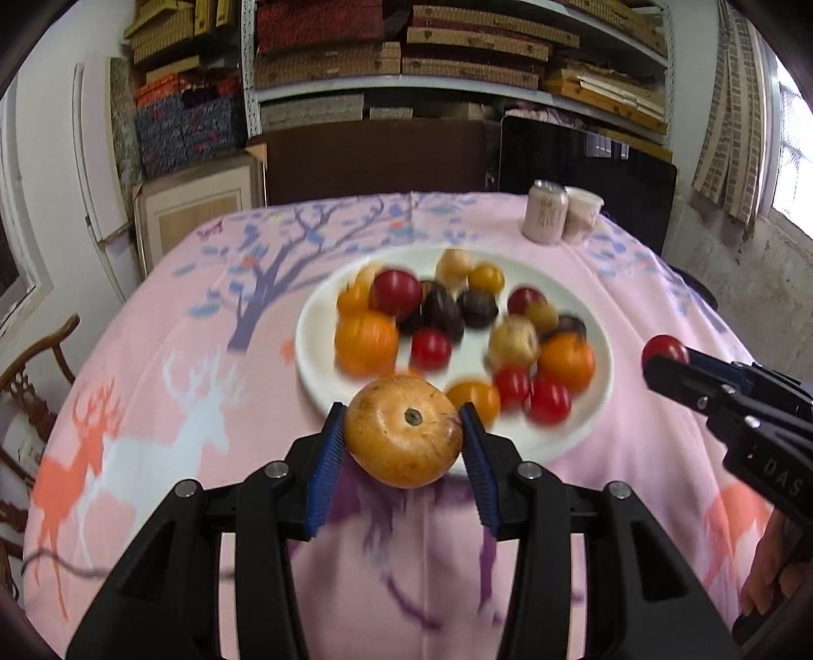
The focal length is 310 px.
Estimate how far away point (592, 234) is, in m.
0.481
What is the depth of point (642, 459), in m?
0.172
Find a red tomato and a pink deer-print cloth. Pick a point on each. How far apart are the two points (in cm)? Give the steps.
Red tomato: at (430, 354), depth ~ 22.6 cm
Pink deer-print cloth: at (190, 386), depth ~ 22.3 cm
Difference across the image ~ 20.6 cm
Depth difference = 22.6 - 22.3 = 0.3 cm
Distance = sqrt(difference across the image**2 + depth difference**2) = sqrt(20.6**2 + 0.3**2) = 20.6 cm
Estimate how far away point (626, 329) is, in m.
0.285
